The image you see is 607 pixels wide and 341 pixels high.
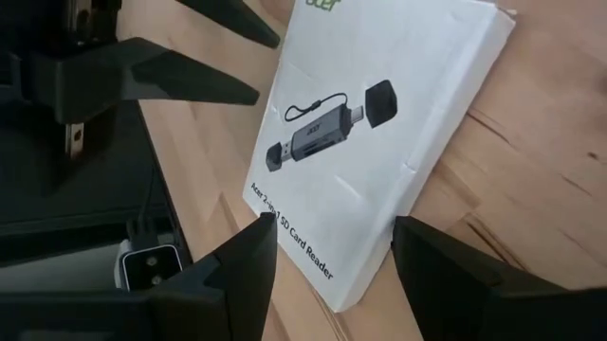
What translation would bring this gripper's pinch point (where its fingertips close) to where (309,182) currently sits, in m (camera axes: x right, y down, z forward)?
(-0.010, -0.015, 0.001)

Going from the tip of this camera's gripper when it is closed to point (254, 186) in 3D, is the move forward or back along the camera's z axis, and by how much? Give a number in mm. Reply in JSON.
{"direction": "forward", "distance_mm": 25}

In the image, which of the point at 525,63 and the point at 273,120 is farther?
the point at 273,120

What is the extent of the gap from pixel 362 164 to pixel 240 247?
4.3 centimetres

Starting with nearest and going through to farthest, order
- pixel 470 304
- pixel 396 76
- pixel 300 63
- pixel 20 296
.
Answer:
pixel 20 296 < pixel 470 304 < pixel 396 76 < pixel 300 63

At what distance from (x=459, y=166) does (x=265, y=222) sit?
0.193ft

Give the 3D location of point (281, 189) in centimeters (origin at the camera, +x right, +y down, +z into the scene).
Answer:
(-1.1, 0.7, 12.1)

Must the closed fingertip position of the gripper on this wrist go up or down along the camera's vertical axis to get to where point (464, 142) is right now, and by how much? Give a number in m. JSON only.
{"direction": "up", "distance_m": 0.026}

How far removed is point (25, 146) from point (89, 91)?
0.124 feet

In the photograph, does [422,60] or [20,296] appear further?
[422,60]

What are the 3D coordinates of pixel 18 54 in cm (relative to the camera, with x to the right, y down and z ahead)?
(-9.2, -3.7, 9.6)

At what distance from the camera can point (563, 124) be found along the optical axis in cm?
6.6

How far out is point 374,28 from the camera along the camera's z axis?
0.091m

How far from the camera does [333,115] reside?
10.0cm

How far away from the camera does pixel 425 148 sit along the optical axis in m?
0.082

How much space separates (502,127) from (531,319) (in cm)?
4.5

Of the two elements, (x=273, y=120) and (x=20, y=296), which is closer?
(x=20, y=296)

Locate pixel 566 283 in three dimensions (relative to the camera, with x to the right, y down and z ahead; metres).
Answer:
(0.057, 0.025, 0.067)

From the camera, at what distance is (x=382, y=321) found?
103 mm

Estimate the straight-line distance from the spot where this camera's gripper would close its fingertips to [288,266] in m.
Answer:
0.036

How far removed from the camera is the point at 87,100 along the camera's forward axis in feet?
0.362

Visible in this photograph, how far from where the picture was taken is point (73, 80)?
0.339 feet

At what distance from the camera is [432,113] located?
81 millimetres

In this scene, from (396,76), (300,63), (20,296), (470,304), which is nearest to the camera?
(20,296)

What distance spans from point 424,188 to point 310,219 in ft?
0.137

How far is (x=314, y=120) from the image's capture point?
106mm
